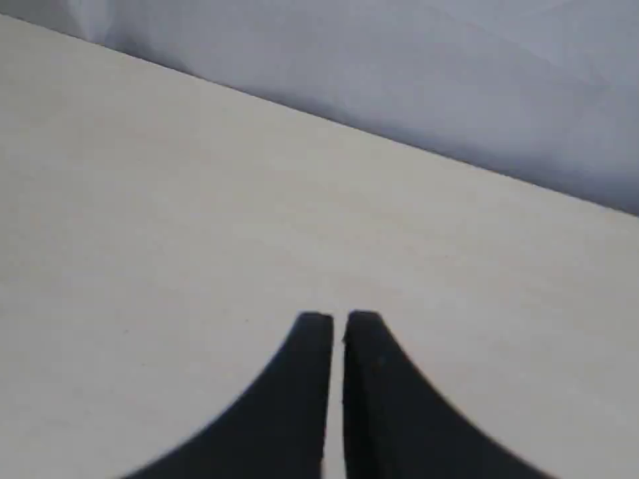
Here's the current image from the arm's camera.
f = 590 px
farthest of the surface at (504,273) and the surface at (102,398): The surface at (504,273).
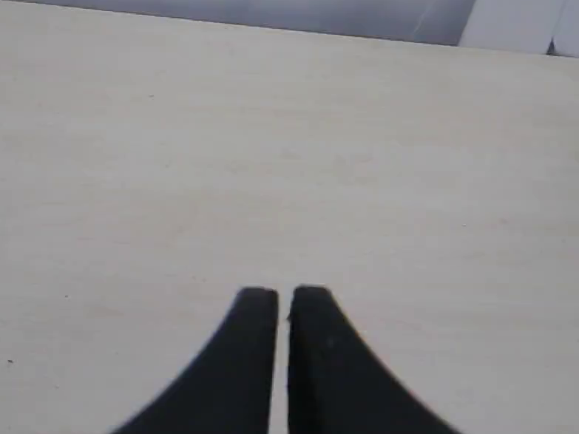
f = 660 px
farthest of the surface at (225,162) and the surface at (447,325): The surface at (225,162).
